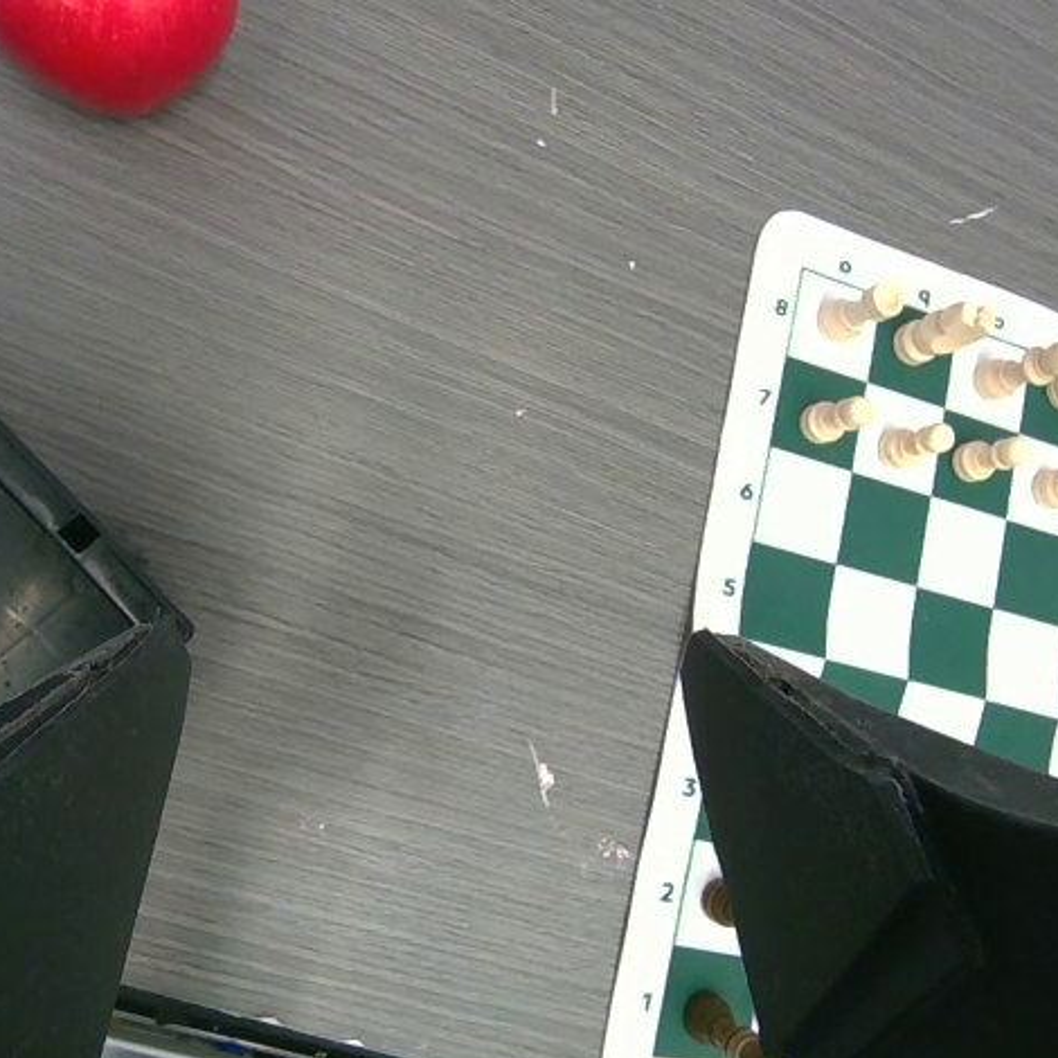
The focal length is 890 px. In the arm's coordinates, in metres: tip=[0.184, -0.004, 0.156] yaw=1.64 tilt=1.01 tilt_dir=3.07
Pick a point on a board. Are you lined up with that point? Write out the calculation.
Board: at (1009, 624)
Going straight down, the gripper lands at: (343, 650)
Error right in the image ≈ 0.264 m
Error up in the image ≈ 0.010 m
Image right, in the arm's axes = (cos(yaw), sin(yaw)) = (cos(1.64), sin(1.64)) = (-0.069, 0.998)
Image up, in the arm's axes = (-sin(yaw), cos(yaw)) = (-0.998, -0.069)
Move = error right × image right + error up × image up = 0.264 × (-0.069, 0.998) + 0.010 × (-0.998, -0.069) = (-0.028, 0.263) m
Target = tip + move = (0.184, -0.004) + (-0.028, 0.263) = (0.156, 0.259) m
Distance to move = √((-0.028)² + 0.263²) = 0.264 m
Lined up (within 0.02 m)? 0.264 ≥ 0.02, so no
